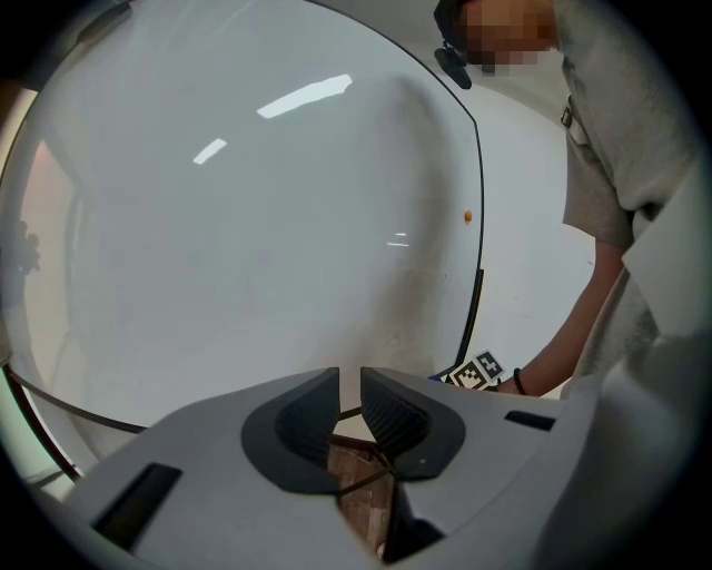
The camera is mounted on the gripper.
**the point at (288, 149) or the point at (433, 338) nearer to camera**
the point at (288, 149)

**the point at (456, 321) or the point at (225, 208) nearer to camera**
the point at (225, 208)

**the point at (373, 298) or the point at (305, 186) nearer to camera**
the point at (305, 186)

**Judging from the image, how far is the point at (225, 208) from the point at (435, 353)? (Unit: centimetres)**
about 48.7 centimeters

